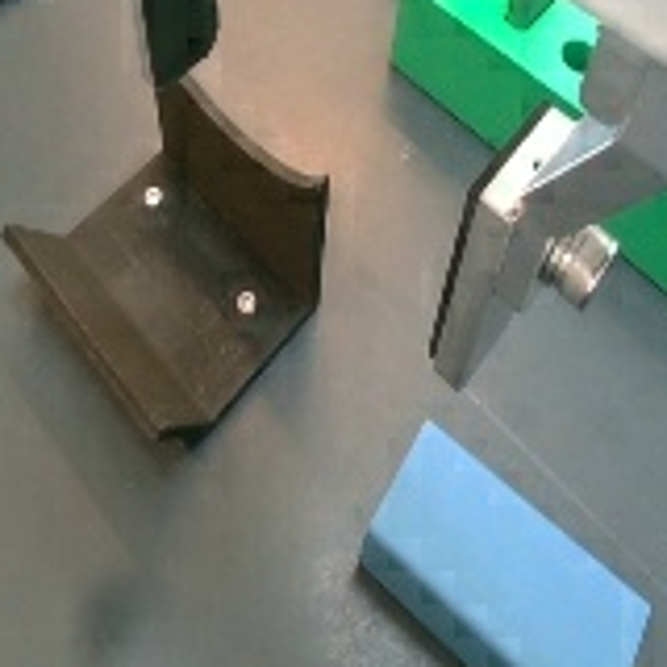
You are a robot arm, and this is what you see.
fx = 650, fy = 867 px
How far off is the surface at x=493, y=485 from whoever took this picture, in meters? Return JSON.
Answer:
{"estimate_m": 0.278}
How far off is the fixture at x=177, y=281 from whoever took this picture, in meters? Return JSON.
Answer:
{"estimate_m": 0.335}
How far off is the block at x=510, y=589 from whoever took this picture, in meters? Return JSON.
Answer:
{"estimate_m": 0.261}
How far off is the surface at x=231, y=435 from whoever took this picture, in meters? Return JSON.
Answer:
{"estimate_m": 0.310}
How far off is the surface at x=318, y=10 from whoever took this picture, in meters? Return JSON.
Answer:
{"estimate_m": 0.445}
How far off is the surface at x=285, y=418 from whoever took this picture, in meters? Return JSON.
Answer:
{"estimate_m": 0.317}
